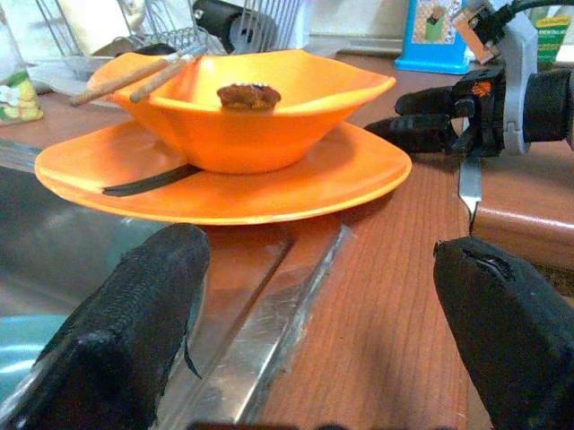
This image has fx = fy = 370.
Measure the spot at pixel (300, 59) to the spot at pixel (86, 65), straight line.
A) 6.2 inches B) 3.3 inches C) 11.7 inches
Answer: C
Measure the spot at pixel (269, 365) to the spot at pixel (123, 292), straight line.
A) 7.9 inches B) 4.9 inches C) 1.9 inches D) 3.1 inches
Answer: D
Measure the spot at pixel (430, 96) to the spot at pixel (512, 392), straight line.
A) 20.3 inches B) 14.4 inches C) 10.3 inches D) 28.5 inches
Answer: C
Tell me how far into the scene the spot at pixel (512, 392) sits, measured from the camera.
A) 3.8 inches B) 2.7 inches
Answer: B
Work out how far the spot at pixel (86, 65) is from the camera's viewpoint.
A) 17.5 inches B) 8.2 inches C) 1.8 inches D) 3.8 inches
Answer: A
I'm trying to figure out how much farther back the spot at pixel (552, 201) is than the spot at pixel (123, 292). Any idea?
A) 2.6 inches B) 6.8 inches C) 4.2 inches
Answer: B
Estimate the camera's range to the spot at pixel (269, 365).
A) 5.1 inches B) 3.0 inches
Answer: A
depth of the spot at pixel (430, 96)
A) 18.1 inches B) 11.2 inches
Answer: B
